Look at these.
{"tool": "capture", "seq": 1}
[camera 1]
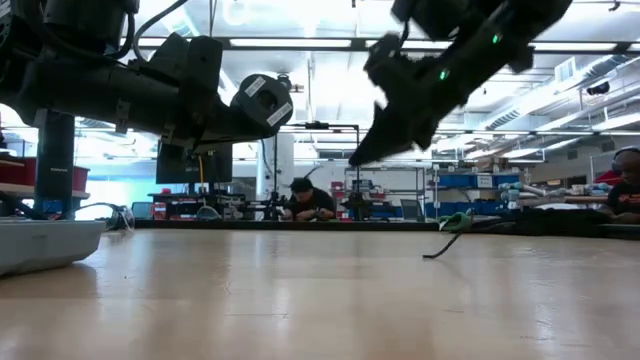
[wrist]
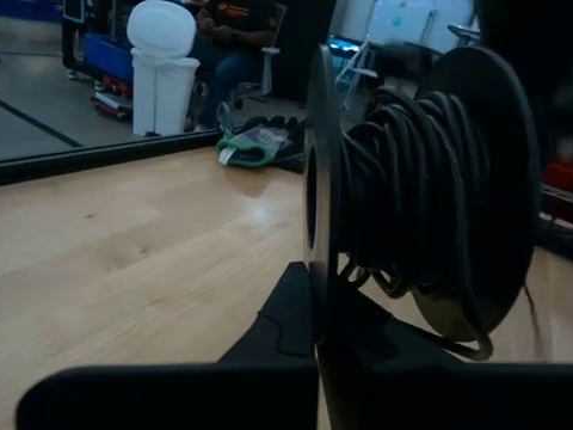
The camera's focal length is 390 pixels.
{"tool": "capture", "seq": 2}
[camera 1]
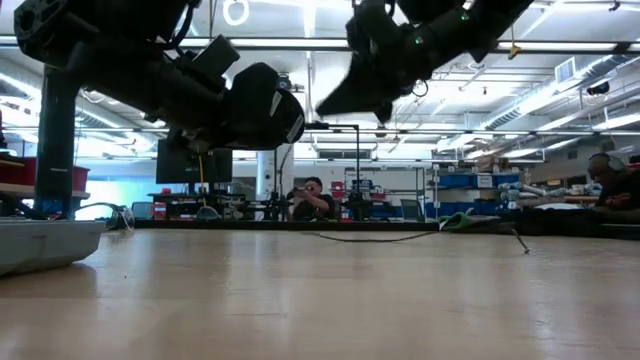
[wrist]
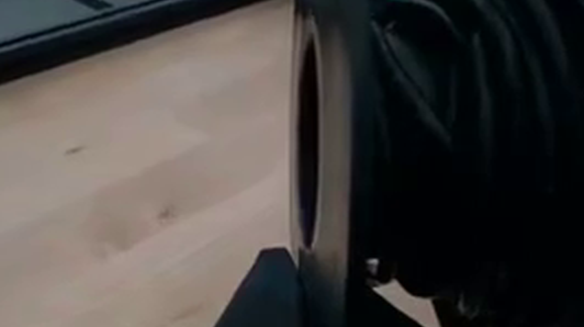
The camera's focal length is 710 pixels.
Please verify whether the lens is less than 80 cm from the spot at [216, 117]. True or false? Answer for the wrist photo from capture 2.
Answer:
true
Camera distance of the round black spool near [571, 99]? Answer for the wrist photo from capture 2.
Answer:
The camera is separated from the round black spool near [571, 99] by 9.5 cm.
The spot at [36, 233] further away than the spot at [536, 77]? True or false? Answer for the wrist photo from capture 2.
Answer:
true
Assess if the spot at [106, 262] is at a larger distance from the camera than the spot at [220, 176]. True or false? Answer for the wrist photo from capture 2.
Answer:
false
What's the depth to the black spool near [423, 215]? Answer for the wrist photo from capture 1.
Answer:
The camera depth at the black spool near [423, 215] is 9.9 cm.
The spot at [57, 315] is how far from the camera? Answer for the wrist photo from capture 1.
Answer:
In camera coordinates, the spot at [57, 315] has a depth of 23.7 cm.
